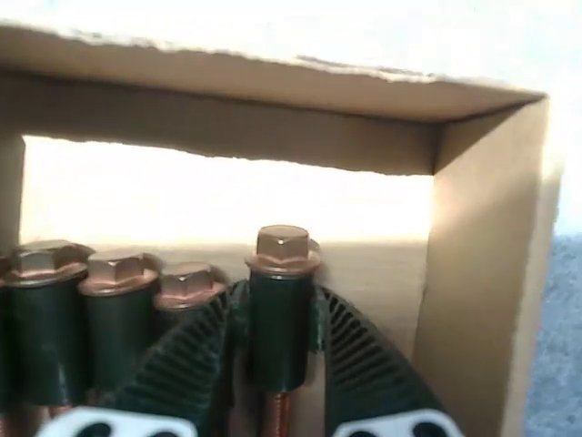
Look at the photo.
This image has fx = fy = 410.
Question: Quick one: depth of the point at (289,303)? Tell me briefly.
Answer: Looks like 11.1 cm.

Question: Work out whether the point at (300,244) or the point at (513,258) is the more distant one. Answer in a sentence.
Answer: The point at (300,244) is deeper.

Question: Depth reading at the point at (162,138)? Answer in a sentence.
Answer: The depth is 12.6 cm.

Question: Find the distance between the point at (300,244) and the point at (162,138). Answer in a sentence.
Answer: The distance is about 5.5 cm.

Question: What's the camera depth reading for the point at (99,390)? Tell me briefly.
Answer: 11.7 cm, roughly.

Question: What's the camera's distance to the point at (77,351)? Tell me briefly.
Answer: 11.5 cm from the camera.

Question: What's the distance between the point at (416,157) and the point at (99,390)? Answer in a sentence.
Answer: I'd say 11.8 cm.

